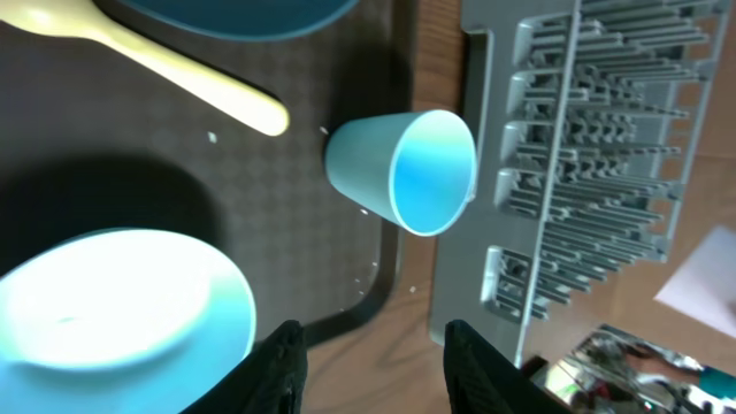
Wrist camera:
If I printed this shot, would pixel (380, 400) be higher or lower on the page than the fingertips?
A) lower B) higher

A

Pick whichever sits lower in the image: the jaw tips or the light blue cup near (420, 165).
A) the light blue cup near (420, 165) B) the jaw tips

B

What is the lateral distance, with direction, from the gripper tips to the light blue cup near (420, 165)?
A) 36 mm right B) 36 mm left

A

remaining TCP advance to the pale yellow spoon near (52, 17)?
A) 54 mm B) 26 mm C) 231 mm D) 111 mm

D

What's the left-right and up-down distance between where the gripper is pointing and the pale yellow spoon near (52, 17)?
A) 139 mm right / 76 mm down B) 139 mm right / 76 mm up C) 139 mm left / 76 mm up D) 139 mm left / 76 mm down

C

